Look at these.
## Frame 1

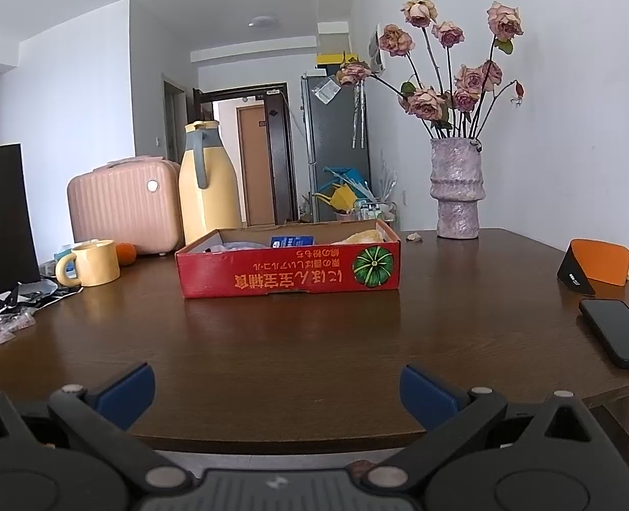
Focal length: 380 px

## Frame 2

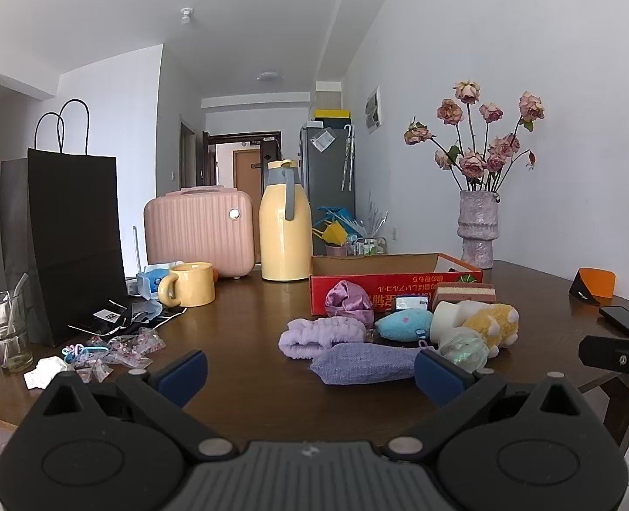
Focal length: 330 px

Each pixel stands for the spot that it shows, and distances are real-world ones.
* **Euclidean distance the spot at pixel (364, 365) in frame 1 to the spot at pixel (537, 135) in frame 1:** 774 millimetres.
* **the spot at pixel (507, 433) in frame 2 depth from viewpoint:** 53 millimetres.
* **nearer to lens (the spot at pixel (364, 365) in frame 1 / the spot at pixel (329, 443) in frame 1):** The spot at pixel (329, 443) in frame 1.
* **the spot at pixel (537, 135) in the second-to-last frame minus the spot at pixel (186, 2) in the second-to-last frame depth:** -2115 millimetres.
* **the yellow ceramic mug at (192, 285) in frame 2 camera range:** 624 millimetres.
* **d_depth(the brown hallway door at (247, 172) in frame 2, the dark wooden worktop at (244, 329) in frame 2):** 4718 millimetres.
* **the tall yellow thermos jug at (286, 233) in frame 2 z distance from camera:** 814 millimetres.
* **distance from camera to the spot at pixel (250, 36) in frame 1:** 4119 millimetres.
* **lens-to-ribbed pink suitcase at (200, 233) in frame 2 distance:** 825 millimetres.
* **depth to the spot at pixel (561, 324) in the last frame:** 441 millimetres.
